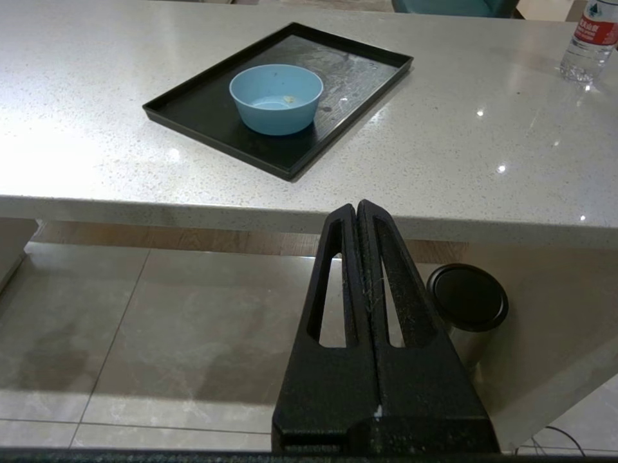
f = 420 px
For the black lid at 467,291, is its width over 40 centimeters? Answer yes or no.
No

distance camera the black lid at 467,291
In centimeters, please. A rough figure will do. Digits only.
106

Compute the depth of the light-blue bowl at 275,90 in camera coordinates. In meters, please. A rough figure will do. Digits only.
0.60

